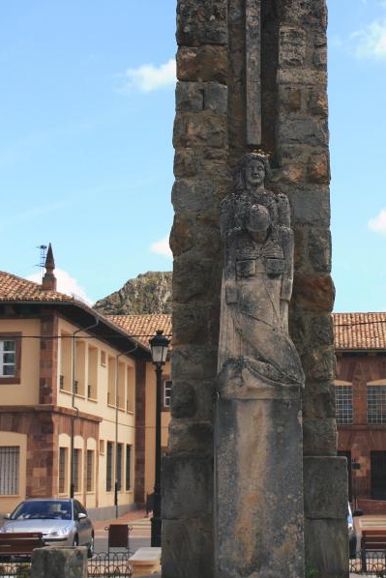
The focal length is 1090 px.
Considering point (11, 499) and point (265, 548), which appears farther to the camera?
point (11, 499)

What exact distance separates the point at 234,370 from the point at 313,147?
221cm

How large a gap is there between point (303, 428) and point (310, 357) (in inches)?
23.4

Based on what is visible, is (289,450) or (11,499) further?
(11,499)

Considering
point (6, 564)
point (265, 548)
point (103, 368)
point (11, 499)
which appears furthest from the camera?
point (103, 368)

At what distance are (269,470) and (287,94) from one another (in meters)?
3.21

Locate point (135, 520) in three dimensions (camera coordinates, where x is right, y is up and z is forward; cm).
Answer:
(-207, -841, 4017)

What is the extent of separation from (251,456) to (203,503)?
0.90 metres

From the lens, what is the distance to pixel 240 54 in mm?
9259

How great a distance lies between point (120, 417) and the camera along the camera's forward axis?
1812 inches

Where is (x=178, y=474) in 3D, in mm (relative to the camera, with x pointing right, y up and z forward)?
(-111, -1436, 8555)

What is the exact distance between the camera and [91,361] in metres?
40.2

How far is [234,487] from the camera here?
7.77 m

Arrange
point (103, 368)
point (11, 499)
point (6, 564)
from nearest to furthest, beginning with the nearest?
point (6, 564)
point (11, 499)
point (103, 368)

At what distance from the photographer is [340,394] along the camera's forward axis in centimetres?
4839

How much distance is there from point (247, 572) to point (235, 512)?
415mm

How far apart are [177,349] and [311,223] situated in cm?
151

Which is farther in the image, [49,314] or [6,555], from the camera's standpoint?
[49,314]

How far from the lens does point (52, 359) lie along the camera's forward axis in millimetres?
33516

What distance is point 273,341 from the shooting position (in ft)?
26.3

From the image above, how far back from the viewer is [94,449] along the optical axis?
131ft

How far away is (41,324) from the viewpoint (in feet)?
111

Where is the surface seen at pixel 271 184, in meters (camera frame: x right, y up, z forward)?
(0.64, 0.86, 8.86)
